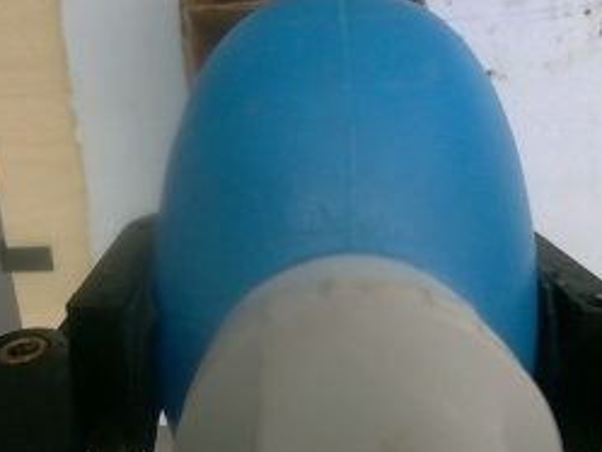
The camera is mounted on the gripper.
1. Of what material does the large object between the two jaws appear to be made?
Smooth plastic
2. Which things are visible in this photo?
The photo shows a rounded blue object, a rounded greyish-white object in front of it, black gripper parts with a screw, and pale and light-brown surfaces behind.
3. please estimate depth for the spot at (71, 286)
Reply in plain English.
That's 428 mm.
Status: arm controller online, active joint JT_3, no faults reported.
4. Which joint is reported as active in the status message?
JT_3
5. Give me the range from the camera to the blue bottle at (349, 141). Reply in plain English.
Its depth is about 74 mm.
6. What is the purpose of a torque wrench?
A torque wrench is used to tighten a fastener to a specified torque.
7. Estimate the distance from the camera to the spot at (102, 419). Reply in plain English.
It's roughly 75 mm from the lens.
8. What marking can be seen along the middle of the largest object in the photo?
A faint, thin line resembling a seam runs lengthwise along it.
